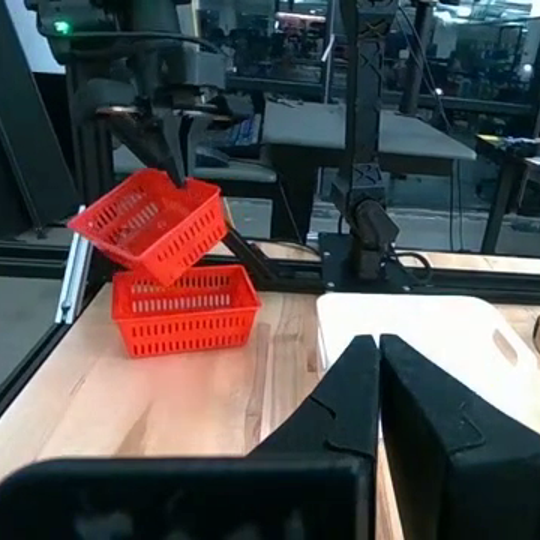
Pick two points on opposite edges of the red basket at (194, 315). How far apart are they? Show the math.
Actual span ~ 15.4 cm
Edge pixels: (113, 315), (259, 305)
Span in pixels = sqrt((259 - 113)**2 + (315 - 305)**2) = 146 px
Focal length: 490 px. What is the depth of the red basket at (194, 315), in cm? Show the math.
Distance from the camera = focal length * actual span / span in pixels = 490 * 15.4 / 146 = 51.7 cm
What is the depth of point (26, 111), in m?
2.82
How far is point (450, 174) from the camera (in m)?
1.13
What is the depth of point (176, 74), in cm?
45.6
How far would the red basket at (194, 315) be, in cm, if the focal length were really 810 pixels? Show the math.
Distance from the camera = focal length * actual span / span in pixels = 810 * 15.4 / 146 = 85.4 cm
